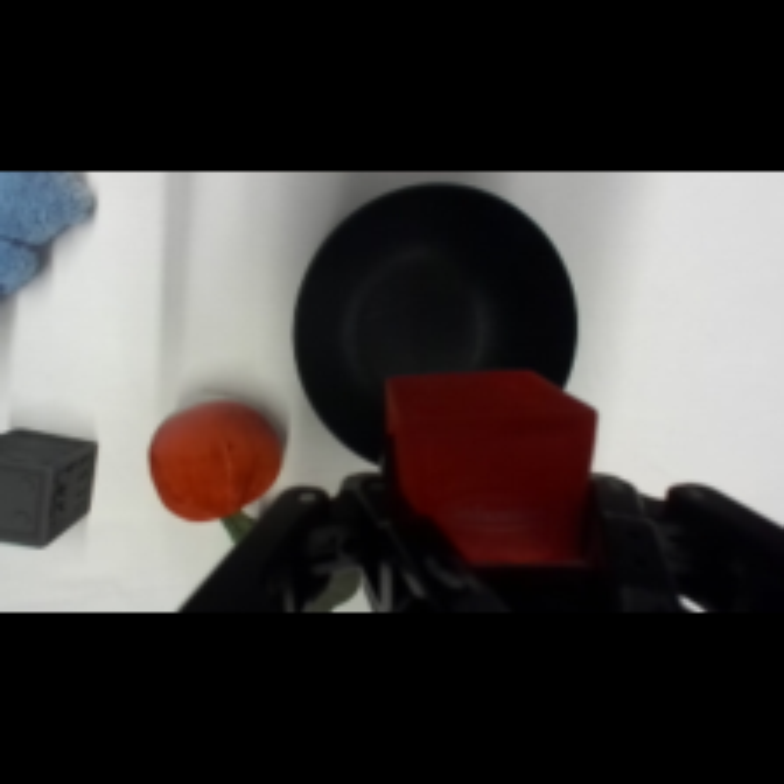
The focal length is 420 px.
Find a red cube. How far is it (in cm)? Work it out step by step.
Pixel: (491, 463)
Edge pixels: (397, 469), (589, 469)
Span in the image = 589 − 397 = 192 px
Real span ≈ 5.1 cm
Depth = focal length × real span ÷ span in the image = 420 × 5.1 ÷ 192 = 11.2 cm
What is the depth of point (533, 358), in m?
0.285
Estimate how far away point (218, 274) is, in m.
0.292
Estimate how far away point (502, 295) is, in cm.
29.5
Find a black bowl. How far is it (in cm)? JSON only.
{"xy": [435, 316], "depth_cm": 30.6}
